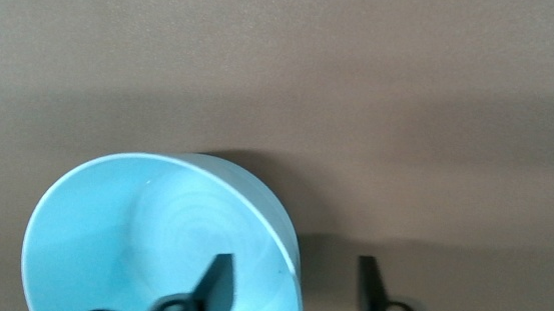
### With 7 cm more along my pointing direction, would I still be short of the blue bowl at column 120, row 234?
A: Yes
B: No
B: No

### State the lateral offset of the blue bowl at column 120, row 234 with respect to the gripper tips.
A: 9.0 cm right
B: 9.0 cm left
B: 9.0 cm left

